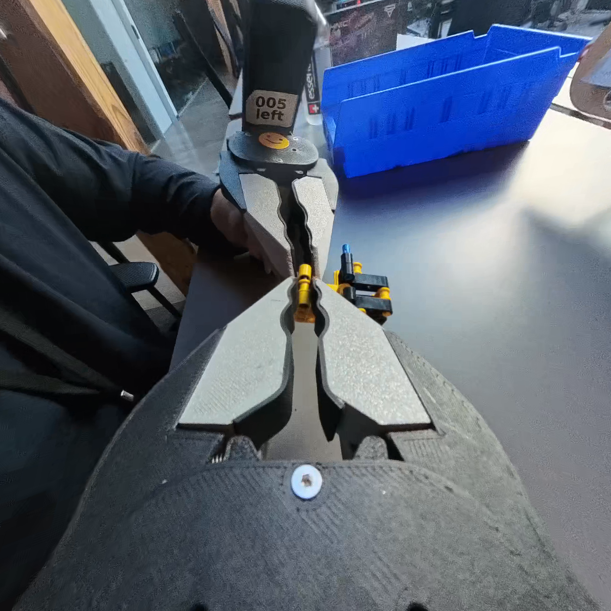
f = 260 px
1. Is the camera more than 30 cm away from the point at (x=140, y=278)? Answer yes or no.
yes
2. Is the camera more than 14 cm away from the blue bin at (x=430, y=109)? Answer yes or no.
yes
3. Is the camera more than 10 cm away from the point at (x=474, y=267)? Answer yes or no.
yes
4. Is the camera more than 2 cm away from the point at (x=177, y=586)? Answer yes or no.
yes
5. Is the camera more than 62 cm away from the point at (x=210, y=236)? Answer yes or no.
no
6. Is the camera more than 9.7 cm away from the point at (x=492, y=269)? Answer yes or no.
yes
